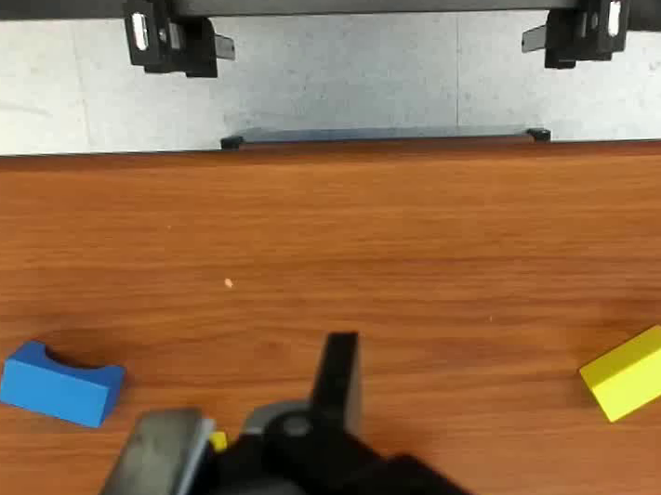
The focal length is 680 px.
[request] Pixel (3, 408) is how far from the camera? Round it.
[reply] About 0.47 metres
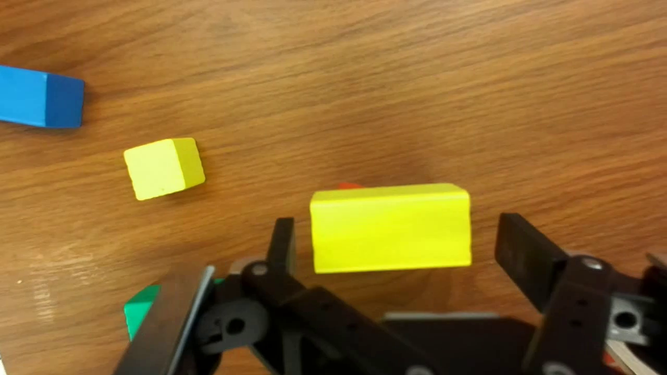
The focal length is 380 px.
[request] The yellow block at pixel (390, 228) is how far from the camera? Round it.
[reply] About 0.16 metres
